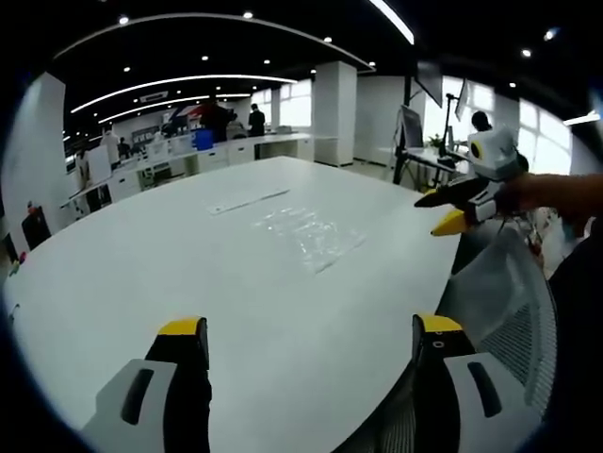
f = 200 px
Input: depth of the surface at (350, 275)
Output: 347 mm
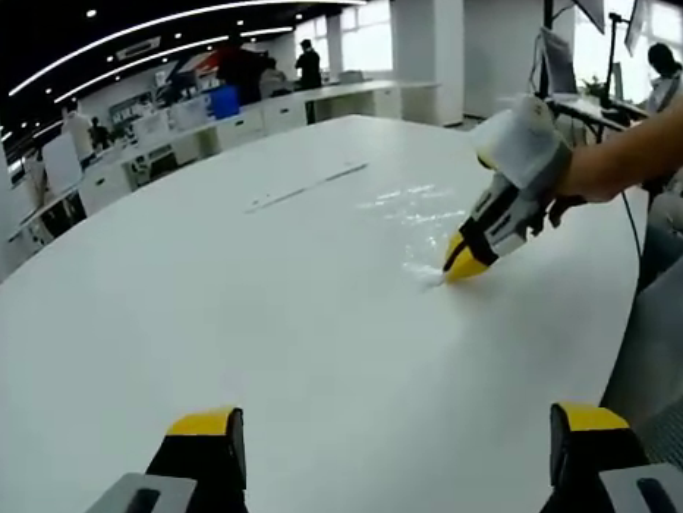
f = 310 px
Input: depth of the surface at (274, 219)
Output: 517 mm
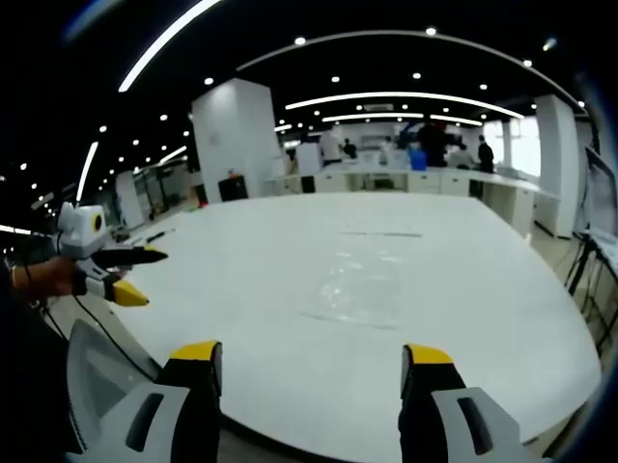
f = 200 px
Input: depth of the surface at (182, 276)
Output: 513 mm
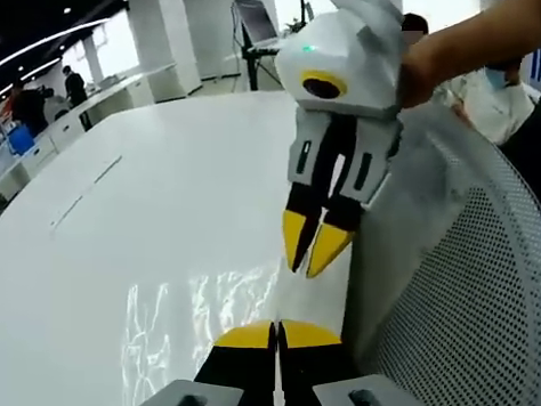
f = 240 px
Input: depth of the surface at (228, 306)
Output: 233 mm
